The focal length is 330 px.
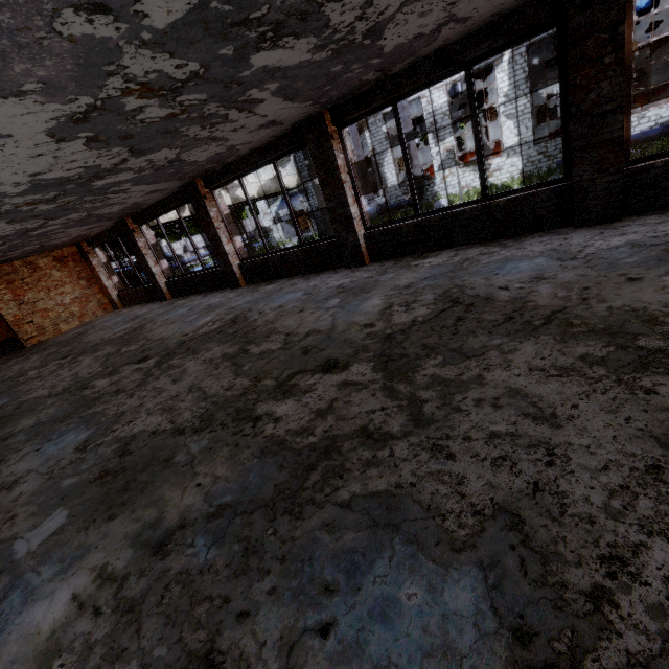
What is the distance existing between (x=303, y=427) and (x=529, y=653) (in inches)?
76.7

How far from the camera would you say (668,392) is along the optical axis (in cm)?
203

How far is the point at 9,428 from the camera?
5.21 m

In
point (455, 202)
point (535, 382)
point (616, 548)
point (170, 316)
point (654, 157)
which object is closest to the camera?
point (616, 548)

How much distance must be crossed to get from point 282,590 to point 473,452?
1.31 metres

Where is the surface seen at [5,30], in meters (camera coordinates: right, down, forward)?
(-2.08, -1.92, 2.11)

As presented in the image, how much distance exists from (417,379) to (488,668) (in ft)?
6.37

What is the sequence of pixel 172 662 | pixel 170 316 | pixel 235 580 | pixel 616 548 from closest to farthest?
pixel 616 548
pixel 172 662
pixel 235 580
pixel 170 316

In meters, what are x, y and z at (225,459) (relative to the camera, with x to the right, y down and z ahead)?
(-0.91, 1.04, 2.79)

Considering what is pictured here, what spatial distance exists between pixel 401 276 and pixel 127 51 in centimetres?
458

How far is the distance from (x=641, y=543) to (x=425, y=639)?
3.22ft

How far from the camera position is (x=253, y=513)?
2176 millimetres

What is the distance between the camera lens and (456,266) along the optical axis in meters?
5.59

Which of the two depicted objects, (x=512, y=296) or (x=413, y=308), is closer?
(x=512, y=296)

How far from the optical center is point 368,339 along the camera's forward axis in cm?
405

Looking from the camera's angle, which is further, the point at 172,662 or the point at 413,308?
the point at 413,308

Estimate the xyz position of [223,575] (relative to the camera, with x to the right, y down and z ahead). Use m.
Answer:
(-0.62, 1.33, 1.85)

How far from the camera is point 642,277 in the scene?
3355 millimetres

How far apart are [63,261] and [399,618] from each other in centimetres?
1839

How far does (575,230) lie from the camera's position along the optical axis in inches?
210

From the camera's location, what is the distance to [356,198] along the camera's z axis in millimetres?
7406

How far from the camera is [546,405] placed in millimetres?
2236
